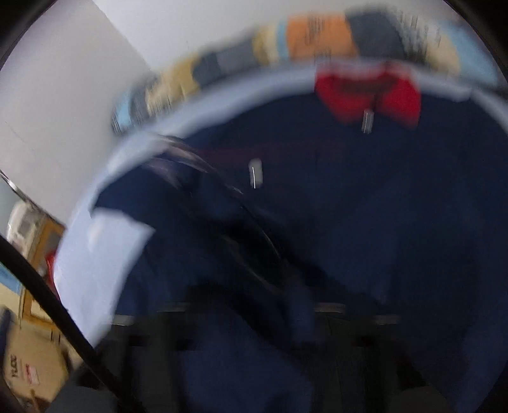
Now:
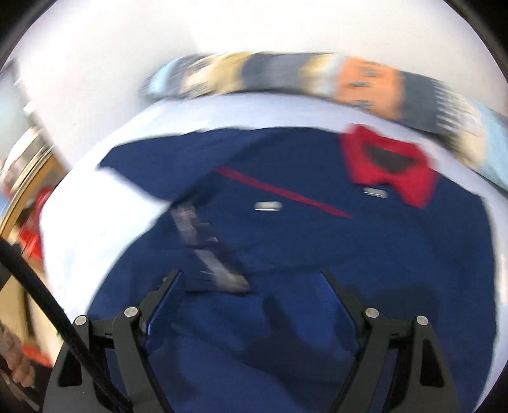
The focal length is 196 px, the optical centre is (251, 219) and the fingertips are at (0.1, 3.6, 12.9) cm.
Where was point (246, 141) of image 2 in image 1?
[222, 129]
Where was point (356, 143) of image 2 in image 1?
[327, 85]
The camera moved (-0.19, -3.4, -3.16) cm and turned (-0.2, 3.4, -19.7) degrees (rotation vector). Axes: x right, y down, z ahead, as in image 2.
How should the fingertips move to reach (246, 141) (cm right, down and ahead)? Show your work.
In image 1: (222, 129)
Lens distortion: too large to triangulate
Estimated depth ≈ 30.3 cm
Right of the camera ≈ -0.9 cm
Down from the camera ≈ -12.8 cm
Offset = (right, down, depth) − fingertips = (-0.9, -12.8, 30.3) − (0.1, 3.6, 12.9) = (-1.0, -16.4, 17.4) cm
Between the fingers? no
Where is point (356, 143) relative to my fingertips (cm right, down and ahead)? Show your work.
In image 1: (327, 85)
Lens distortion: too large to triangulate
Estimated depth ≈ 26.4 cm
Right of the camera ≈ 16.7 cm
Down from the camera ≈ -12.1 cm
Offset = (right, down, depth) − fingertips = (16.7, -12.1, 26.4) − (0.1, 3.6, 12.9) = (16.6, -15.7, 13.5) cm
Between the fingers? no
